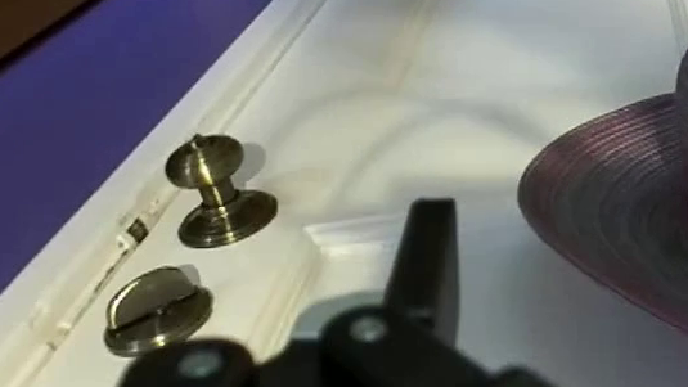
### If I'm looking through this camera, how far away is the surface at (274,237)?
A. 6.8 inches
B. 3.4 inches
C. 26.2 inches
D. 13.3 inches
C

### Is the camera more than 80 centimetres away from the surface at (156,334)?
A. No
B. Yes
A

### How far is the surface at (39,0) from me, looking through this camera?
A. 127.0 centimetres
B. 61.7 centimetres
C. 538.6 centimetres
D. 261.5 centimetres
A

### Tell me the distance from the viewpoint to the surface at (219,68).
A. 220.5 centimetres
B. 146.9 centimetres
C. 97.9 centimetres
C

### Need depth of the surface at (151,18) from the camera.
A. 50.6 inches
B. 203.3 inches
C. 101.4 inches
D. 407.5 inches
A

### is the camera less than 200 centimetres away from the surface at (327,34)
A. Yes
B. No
A

